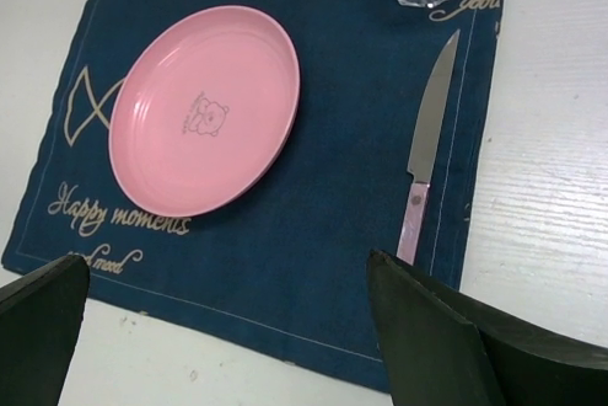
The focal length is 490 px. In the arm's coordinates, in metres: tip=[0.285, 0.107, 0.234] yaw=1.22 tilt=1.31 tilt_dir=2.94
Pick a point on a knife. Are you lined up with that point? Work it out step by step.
Knife: at (435, 95)
Spot straight below the gripper: (391, 336)
Gap right in the image ≈ 0.055 m
Gap up in the image ≈ 0.162 m
Image right, in the arm's axes = (cos(yaw), sin(yaw)) = (cos(1.22), sin(1.22)) = (0.344, 0.939)
Image up, in the arm's axes = (-sin(yaw), cos(yaw)) = (-0.939, 0.344)
Move = gap right × image right + gap up × image up = 0.055 × (0.344, 0.939) + 0.162 × (-0.939, 0.344) = (-0.133, 0.107) m
New position = tip + move = (0.285, 0.107) + (-0.133, 0.107) = (0.152, 0.214) m
Length of the move = √((-0.133)² + 0.107²) = 0.171 m
Lined up (within 0.02 m)? 0.171 ≥ 0.02, so no
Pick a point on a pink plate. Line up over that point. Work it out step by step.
Pink plate: at (204, 113)
Spot straight below the gripper: (391, 336)
Gap right in the image ≈ -0.140 m
Gap up in the image ≈ 0.205 m
Image right, in the arm's axes = (cos(yaw), sin(yaw)) = (cos(1.22), sin(1.22)) = (0.344, 0.939)
Image up, in the arm's axes = (-sin(yaw), cos(yaw)) = (-0.939, 0.344)
Move = gap right × image right + gap up × image up = -0.140 × (0.344, 0.939) + 0.205 × (-0.939, 0.344) = (-0.241, -0.061) m
New position = tip + move = (0.285, 0.107) + (-0.241, -0.061) = (0.044, 0.046) m
Length of the move = √((-0.241)² + (-0.061)²) = 0.249 m
Lined up already (within 0.02 m)? 0.249 ≥ 0.02, so no
